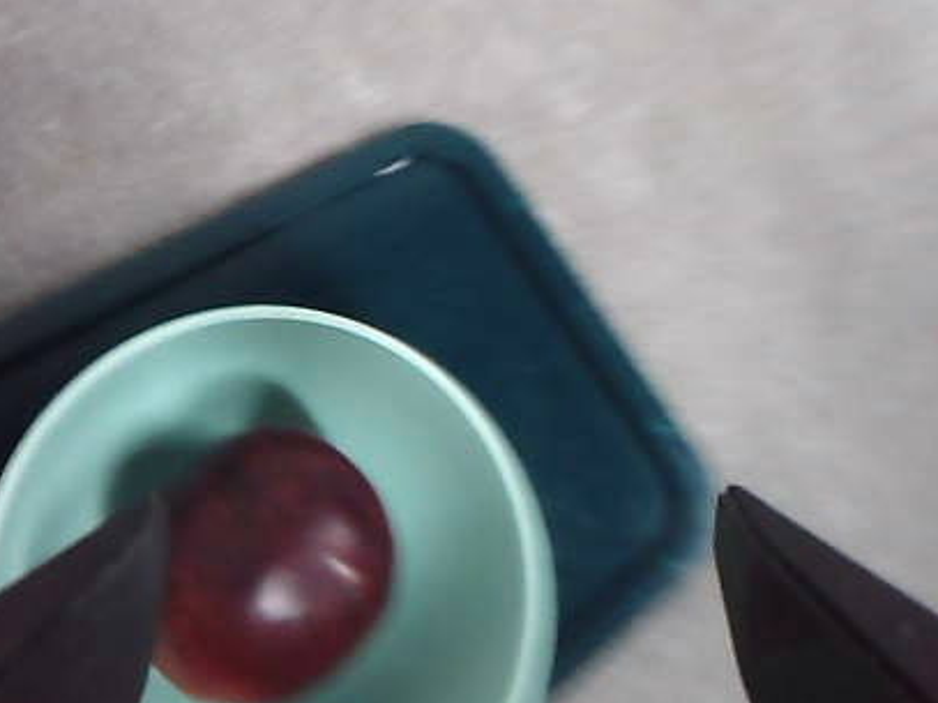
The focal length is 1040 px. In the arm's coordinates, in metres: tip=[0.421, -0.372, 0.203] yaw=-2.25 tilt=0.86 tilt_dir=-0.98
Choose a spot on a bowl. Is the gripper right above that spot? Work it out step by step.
Bowl: at (475, 618)
Spot straight below the gripper: (278, 639)
Offset right in the image ~ 0.051 m
Offset up in the image ~ 0.007 m
Image right, in the arm's axes = (cos(yaw), sin(yaw)) = (cos(-2.25), sin(-2.25)) = (-0.628, -0.778)
Image up, in the arm's axes = (-sin(yaw), cos(yaw)) = (0.778, -0.628)
Move = offset right * image right + offset up * image up = 0.051 * (-0.628, -0.778) + 0.007 * (0.778, -0.628) = (-0.027, -0.044) m
New position = tip + move = (0.421, -0.372) + (-0.027, -0.044) = (0.394, -0.416) m
Length of the move = sqrt((-0.027)**2 + (-0.044)**2) = 0.052 m
Lined up (within 0.02 m)? 0.052 >= 0.02, so no
